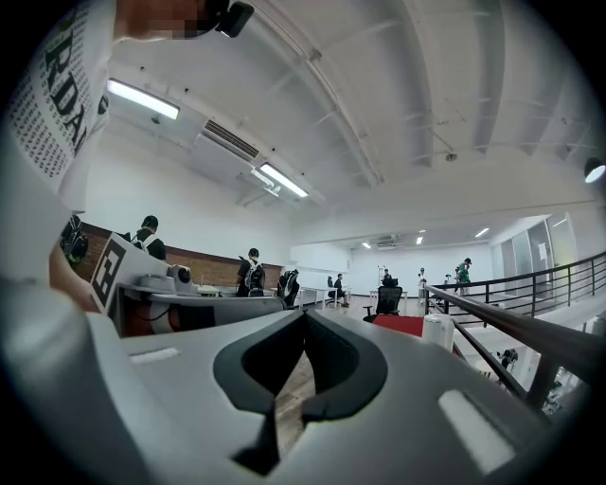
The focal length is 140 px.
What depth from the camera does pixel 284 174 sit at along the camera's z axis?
7.499 ft

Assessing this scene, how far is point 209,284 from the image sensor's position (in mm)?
2522

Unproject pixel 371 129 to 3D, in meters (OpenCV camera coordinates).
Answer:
(1.065, -1.788, 1.815)

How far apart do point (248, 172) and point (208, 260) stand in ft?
6.21

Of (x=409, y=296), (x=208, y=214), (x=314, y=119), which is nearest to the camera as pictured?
(x=314, y=119)

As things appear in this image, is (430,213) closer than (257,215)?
Yes

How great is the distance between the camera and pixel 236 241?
3023mm

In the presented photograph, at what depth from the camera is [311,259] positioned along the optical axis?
4.90 m

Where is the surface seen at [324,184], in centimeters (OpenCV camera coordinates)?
(44.4, -130.8, 313.9)

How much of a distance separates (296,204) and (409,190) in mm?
2810

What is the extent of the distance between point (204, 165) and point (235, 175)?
0.94 metres

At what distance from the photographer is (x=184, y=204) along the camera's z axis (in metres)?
2.21

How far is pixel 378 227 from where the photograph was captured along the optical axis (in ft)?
9.13

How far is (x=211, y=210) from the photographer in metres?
2.64

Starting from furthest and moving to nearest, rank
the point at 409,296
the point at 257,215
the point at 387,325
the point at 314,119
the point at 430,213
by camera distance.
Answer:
the point at 409,296 > the point at 257,215 > the point at 430,213 > the point at 314,119 > the point at 387,325

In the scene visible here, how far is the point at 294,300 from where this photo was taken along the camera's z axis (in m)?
2.45

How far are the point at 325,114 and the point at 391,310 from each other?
126.40 inches

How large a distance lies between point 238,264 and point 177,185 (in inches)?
82.77

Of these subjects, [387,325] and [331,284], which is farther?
[331,284]

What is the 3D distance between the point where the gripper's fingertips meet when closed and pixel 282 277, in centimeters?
267.0

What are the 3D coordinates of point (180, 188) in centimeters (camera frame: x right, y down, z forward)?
(-241.1, -102.5, 214.5)

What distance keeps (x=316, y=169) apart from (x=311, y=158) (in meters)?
0.29

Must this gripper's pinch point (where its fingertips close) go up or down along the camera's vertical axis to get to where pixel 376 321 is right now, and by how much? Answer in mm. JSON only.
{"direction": "down", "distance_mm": 681}

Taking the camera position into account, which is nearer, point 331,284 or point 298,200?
point 298,200

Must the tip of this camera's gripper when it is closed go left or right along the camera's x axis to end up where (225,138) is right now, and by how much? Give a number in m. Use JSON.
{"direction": "left", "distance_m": 0.987}

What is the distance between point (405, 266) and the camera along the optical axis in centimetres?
498.0

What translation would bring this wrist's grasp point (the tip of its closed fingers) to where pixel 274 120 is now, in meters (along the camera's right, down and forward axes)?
(-0.449, -1.827, 1.607)
